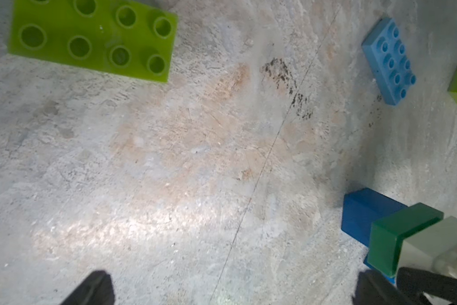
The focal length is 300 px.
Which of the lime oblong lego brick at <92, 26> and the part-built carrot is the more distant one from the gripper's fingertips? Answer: the part-built carrot
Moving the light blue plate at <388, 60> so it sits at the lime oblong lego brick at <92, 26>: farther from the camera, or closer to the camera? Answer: closer
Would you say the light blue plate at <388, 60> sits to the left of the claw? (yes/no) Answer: no
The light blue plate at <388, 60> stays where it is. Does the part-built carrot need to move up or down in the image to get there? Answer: up
